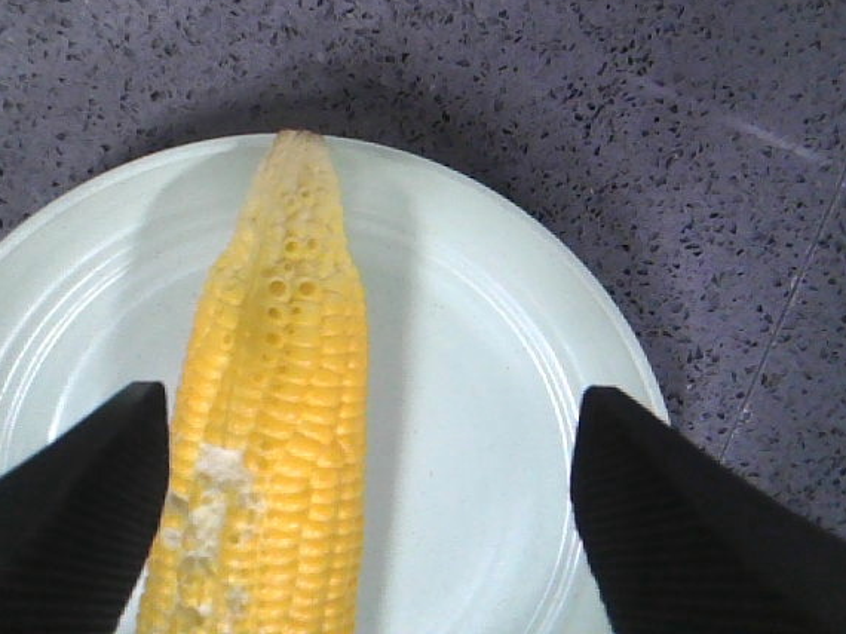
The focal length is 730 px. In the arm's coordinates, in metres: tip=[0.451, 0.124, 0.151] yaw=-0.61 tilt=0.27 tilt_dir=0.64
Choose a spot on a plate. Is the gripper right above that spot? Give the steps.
Plate: pixel (497, 368)
Where the gripper would land: (365, 383)
Offset right in the image ≈ 0.038 m
Offset up in the image ≈ -0.007 m (measured parallel to the ground, though from here the point appears above the landing spot)
Image right, in the arm's axes = (cos(yaw), sin(yaw)) = (cos(-0.61), sin(-0.61)) = (0.820, -0.573)
Image up, in the arm's axes = (-sin(yaw), cos(yaw)) = (0.573, 0.820)
Move = offset right × image right + offset up × image up = 0.038 × (0.820, -0.573) + (-0.007) × (0.573, 0.820) = (0.027, -0.028) m
Target = tip + move = (0.451, 0.124) + (0.027, -0.028) = (0.478, 0.096) m
Distance to move = √(0.027² + (-0.028)²) = 0.039 m
Lined up (within 0.02 m)? 0.039 ≥ 0.02, so no
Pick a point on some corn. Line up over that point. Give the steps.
Corn: pixel (282, 368)
Where the gripper would land: (365, 383)
Offset right in the image ≈ -0.017 m
Offset up in the image ≈ 0.003 m
Image right, in the arm's axes = (cos(yaw), sin(yaw)) = (cos(-0.61), sin(-0.61)) = (0.820, -0.573)
Image up, in the arm's axes = (-sin(yaw), cos(yaw)) = (0.573, 0.820)
Move = offset right × image right + offset up × image up = -0.017 × (0.820, -0.573) + 0.003 × (0.573, 0.820) = (-0.012, 0.012) m
Target = tip + move = (0.451, 0.124) + (-0.012, 0.012) = (0.439, 0.136) m
Distance to move = √((-0.012)² + 0.012²) = 0.017 m
Lined up already (within 0.02 m)? 0.017 < 0.02, so yes
